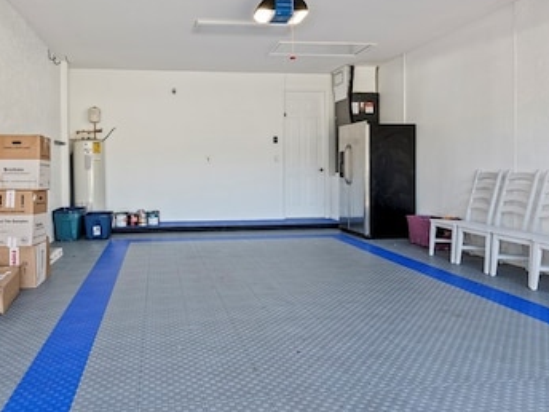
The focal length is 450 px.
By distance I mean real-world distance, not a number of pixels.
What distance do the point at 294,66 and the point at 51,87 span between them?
4028 millimetres

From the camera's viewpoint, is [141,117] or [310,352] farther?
[141,117]

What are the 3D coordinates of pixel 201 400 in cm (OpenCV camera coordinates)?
(-36, 92, 218)

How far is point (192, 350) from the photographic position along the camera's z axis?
2.74m

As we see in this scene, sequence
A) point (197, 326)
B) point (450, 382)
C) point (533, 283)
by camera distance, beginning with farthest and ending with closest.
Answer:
point (533, 283) > point (197, 326) > point (450, 382)

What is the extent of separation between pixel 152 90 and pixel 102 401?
6.57m

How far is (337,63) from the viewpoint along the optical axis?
764 centimetres

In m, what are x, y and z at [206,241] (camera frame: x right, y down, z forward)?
(-1.04, 0.52, 6.61)

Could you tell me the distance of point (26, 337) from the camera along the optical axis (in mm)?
2778

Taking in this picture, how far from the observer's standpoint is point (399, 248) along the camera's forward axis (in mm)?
6284

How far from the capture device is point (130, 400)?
7.01 ft

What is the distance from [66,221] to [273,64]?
13.9ft

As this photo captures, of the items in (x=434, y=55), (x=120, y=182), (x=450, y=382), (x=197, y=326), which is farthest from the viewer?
(x=120, y=182)

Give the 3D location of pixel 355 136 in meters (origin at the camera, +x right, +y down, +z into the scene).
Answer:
(1.24, -1.13, 7.32)

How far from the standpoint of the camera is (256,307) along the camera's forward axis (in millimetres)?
3608

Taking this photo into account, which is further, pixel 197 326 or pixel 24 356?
pixel 197 326

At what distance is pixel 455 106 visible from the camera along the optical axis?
20.5 ft

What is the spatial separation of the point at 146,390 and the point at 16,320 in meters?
1.48

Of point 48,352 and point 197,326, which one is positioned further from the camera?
point 197,326

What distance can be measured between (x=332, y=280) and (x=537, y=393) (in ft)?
7.22

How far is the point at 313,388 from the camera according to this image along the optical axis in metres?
2.34

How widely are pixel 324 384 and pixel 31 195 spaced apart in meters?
2.92

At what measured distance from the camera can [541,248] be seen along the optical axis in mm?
4283
